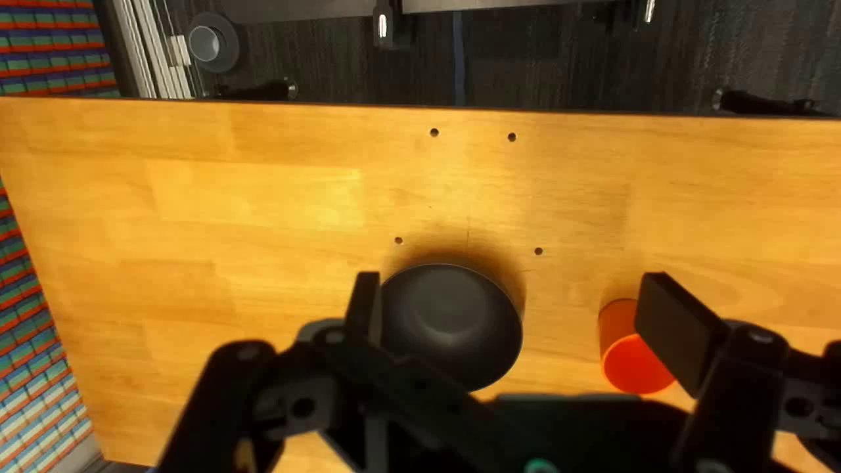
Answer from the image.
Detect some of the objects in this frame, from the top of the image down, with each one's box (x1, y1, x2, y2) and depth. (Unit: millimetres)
1. black bowl: [382, 264, 523, 391], 592 mm
2. orange cup: [599, 299, 675, 395], 527 mm

